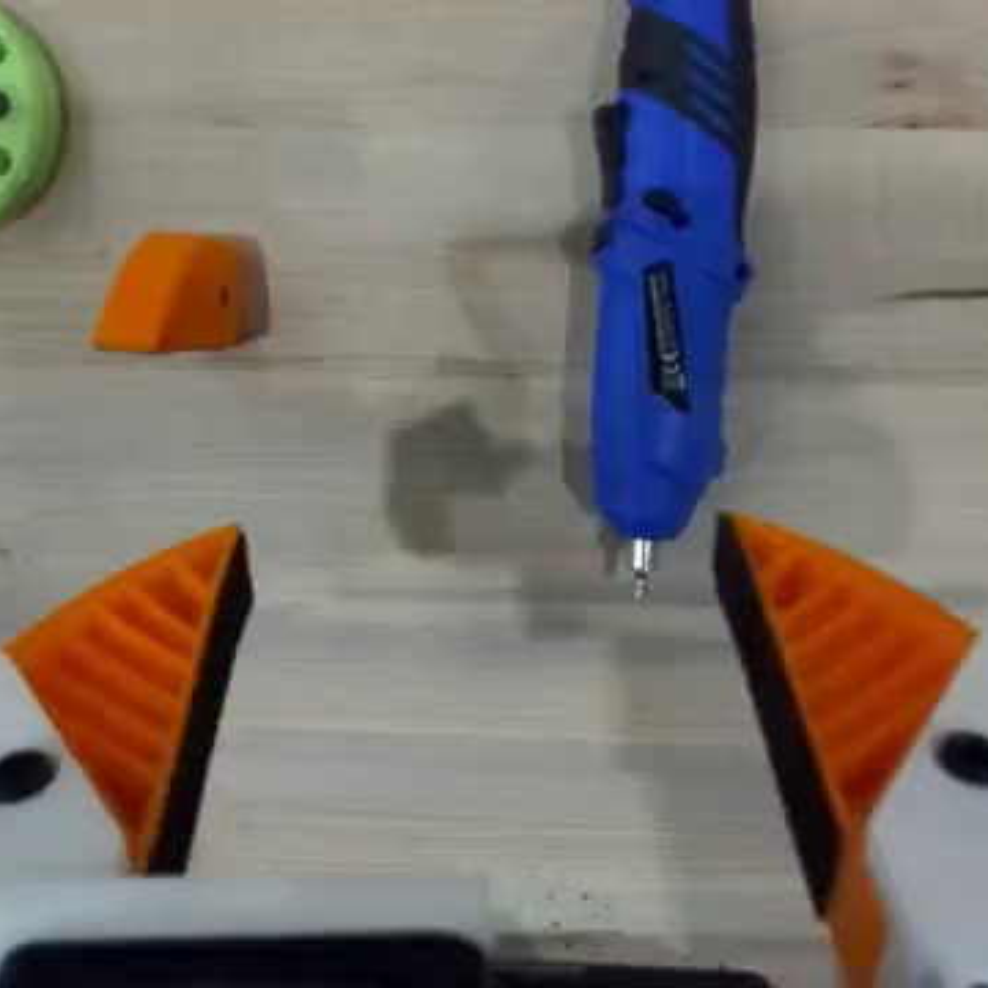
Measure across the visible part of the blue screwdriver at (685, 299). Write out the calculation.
True span ≈ 4.8 cm
Endpoints: (599, 299), (739, 299)
Apparent span = 739 − 599 = 140 px
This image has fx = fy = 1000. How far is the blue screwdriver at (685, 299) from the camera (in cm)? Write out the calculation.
Depth = focal length × true span / apparent span = 1000 × 4.8 / 140 = 34.3 cm
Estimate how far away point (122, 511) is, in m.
0.40
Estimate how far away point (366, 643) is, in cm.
40.5
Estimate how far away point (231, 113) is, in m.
0.37
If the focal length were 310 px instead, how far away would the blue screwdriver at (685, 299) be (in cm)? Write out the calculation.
Depth = focal length × true span / apparent span = 310 × 4.8 / 140 = 10.6 cm
